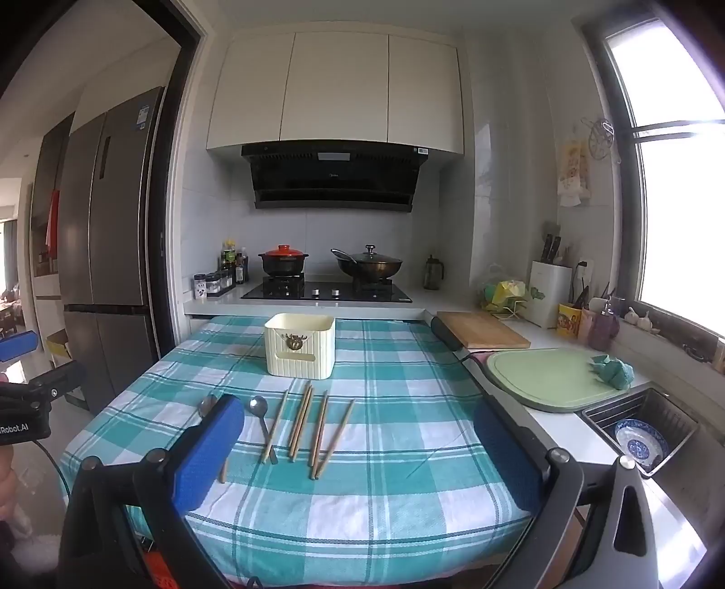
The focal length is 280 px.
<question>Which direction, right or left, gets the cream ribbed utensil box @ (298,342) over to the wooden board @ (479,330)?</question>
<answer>right</answer>
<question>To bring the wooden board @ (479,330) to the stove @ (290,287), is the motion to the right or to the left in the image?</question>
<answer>left</answer>
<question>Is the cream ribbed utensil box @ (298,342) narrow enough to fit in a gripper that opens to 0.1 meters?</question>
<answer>no</answer>
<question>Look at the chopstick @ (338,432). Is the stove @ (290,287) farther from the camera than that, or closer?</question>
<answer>farther</answer>
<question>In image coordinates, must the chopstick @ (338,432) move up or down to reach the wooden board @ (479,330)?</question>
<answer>up</answer>
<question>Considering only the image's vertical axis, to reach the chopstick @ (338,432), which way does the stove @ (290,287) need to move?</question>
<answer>down</answer>
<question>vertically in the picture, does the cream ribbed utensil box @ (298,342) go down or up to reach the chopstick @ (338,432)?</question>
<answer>down</answer>
